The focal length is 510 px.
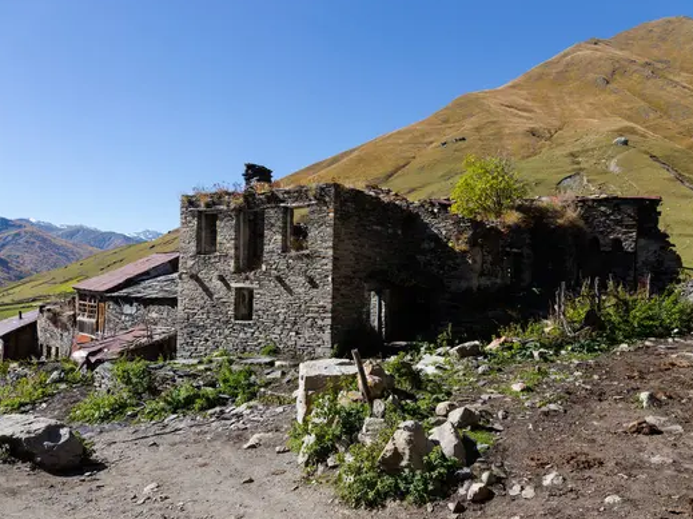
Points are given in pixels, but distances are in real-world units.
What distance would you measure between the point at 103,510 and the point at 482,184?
19.2 m

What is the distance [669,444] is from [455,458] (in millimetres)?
3099

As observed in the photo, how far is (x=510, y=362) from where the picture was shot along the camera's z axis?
1265 cm

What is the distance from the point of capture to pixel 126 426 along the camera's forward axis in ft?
42.5

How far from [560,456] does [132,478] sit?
7283mm

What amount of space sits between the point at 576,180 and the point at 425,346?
48092 millimetres

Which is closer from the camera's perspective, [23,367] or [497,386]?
[497,386]

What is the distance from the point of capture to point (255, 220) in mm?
19273

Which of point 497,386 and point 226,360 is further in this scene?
point 226,360

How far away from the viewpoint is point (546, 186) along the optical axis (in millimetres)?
54951

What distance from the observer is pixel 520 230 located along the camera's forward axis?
21.4 meters

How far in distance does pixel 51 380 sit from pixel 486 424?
17.1 m

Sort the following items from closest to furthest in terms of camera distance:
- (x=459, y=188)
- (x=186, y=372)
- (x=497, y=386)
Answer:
1. (x=497, y=386)
2. (x=186, y=372)
3. (x=459, y=188)

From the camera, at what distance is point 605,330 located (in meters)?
14.1

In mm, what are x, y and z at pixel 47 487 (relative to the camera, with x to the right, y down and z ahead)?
(-5232, 4000, 9078)

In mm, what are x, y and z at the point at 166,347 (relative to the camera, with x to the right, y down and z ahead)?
(-7624, 3735, 21774)

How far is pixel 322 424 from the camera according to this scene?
342 inches

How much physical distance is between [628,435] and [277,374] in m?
9.75

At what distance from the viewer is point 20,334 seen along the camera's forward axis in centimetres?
3512

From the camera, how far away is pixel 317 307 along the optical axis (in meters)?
17.1

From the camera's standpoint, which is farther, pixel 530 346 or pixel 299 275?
pixel 299 275

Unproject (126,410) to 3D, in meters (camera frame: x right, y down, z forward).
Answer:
(-5.94, 4.08, 13.92)

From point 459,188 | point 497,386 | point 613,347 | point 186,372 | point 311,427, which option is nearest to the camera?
point 311,427
